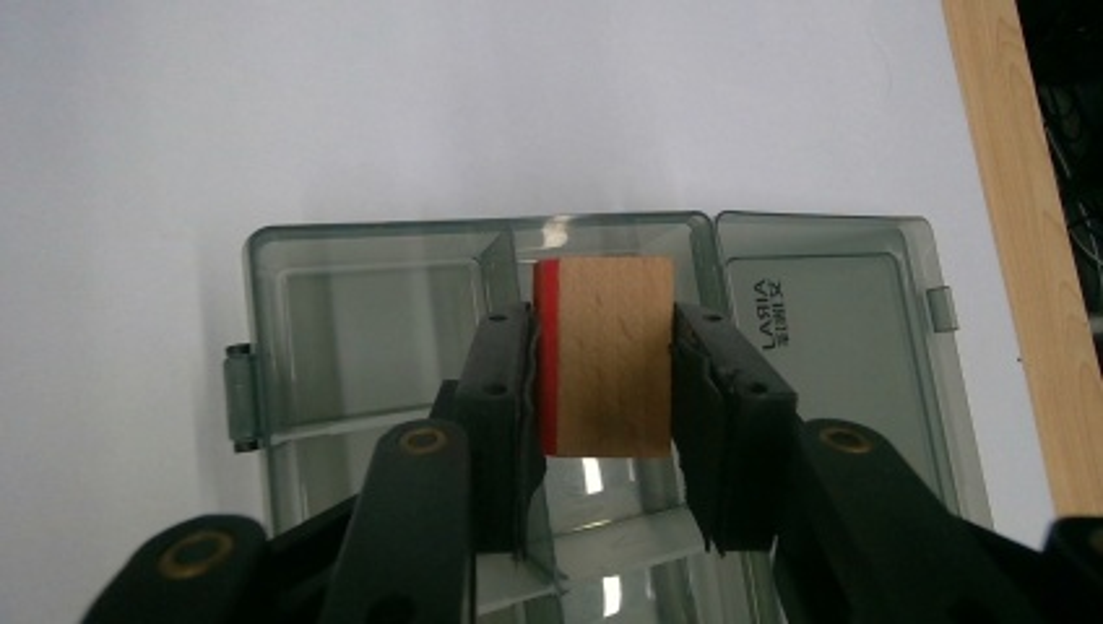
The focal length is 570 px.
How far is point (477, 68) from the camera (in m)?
0.202
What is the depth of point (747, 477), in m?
0.070
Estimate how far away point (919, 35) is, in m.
0.286
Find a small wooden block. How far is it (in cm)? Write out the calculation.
Pixel: (602, 295)
Endpoints: (603, 258), (603, 456)
Size in the image = 456 − 258 = 198 px
True size ≈ 2.9 cm
Distance = focal length × true size ÷ size in the image = 570 × 2.9 ÷ 198 = 8.3 cm
